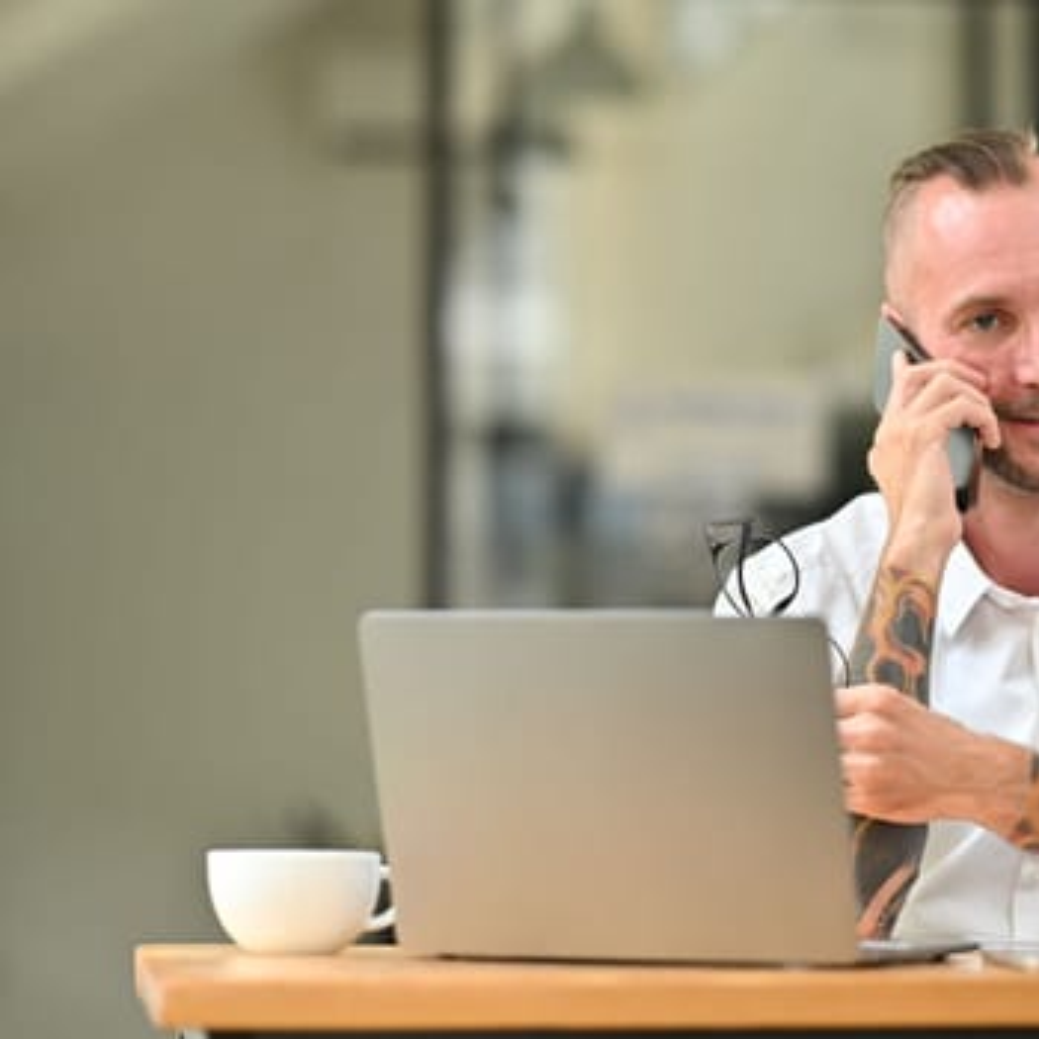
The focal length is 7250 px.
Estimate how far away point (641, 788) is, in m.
3.851
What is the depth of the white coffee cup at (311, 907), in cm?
402.3
